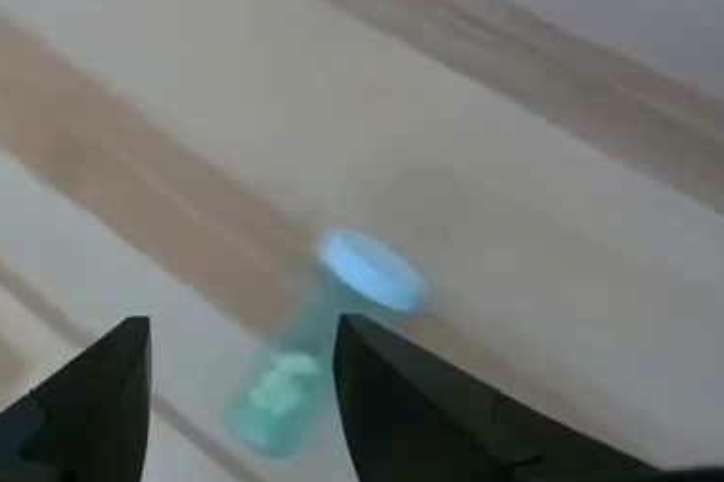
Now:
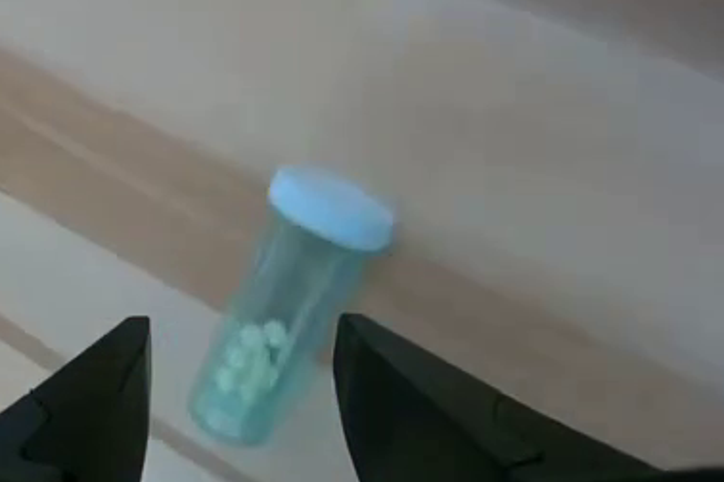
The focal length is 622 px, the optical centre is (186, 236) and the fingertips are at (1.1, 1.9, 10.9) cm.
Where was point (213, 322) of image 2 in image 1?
[251, 347]
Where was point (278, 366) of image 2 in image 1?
[306, 393]
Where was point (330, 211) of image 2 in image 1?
[368, 270]
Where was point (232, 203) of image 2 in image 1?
[282, 249]
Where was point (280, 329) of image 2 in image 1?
[312, 362]
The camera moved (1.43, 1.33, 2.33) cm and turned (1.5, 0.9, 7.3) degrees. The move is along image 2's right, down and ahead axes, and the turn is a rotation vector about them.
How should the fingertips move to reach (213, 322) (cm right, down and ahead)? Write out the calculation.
In image 1: (251, 347)
Lens distortion: small
Without the rotation = (251, 347) rotated by (-1.5, -0.9, -7.3) degrees = (256, 355)
Disparity in x = 256 - 213 = 43 px
Pixels from centre = 256 - 186 = 70 px
Depth = (focal length * move right - pixels from centre * move ahead) / disparity = (622 * 1.43 - 70 * 2.33) / 43 = (889.46 - 163.1) / 43 = 726.36 / 43 = 16.9 cm
Right of the camera = (x - centre x) * depth / focal length = (213 - 186) * 16.9 / 622 = 0.7 cm
Down from the camera = (y - centre y) * depth / focal length = (322 - 236) * 16.9 / 622 = 2.3 cm
From the fingertips = (right, down, depth) - fingertips = (0.7, 2.3, 16.9) - (1.1, 1.9, 10.9) = (-0.4, 0.4, 6.0) cm
Between the fingers? no
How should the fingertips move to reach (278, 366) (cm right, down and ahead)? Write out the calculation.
In image 1: (306, 393)
Lens distortion: small
Without the rotation = (306, 393) rotated by (-1.5, -0.9, -7.3) degrees = (317, 394)
Disparity in x = 317 - 278 = 39 px
Pixels from centre = 317 - 186 = 131 px
Depth = (focal length * move right - pixels from centre * move ahead) / disparity = (622 * 1.43 - 131 * 2.33) / 39 = (889.46 - 305.23) / 39 = 584.23 / 39 = 15.0 cm
Right of the camera = (x - centre x) * depth / focal length = (278 - 186) * 15.0 / 622 = 2.2 cm
Down from the camera = (y - centre y) * depth / focal length = (366 - 236) * 15.0 / 622 = 3.1 cm
From the fingertips = (right, down, depth) - fingertips = (2.2, 3.1, 15.0) - (1.1, 1.9, 10.9) = (1.1, 1.2, 4.1) cm
Between the fingers? no
